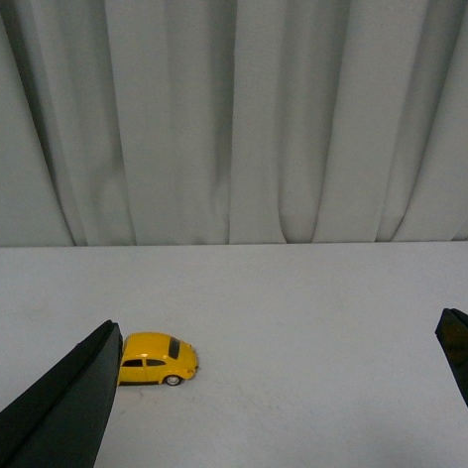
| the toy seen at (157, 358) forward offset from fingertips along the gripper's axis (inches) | 7.5 |
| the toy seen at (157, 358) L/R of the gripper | left |
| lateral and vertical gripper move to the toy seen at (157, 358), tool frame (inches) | left by 3.1; down by 8.7 |
